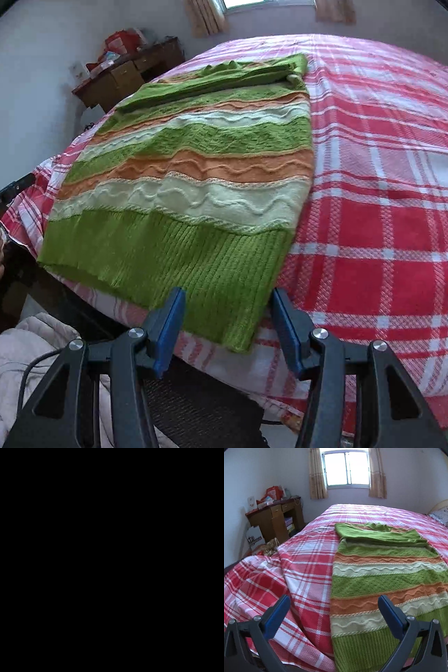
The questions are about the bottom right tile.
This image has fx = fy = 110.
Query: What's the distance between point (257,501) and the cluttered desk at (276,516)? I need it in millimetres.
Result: Estimated: 640 mm.
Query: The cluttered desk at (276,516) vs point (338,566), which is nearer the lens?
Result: It's point (338,566).
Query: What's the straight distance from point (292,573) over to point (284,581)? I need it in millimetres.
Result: Roughly 31 mm.
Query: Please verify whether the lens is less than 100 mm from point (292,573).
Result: No.
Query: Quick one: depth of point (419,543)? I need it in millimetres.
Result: That's 326 mm.
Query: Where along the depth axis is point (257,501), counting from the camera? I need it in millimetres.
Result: I'd say 1285 mm.
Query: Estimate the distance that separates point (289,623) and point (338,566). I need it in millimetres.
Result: About 165 mm, straight-line.
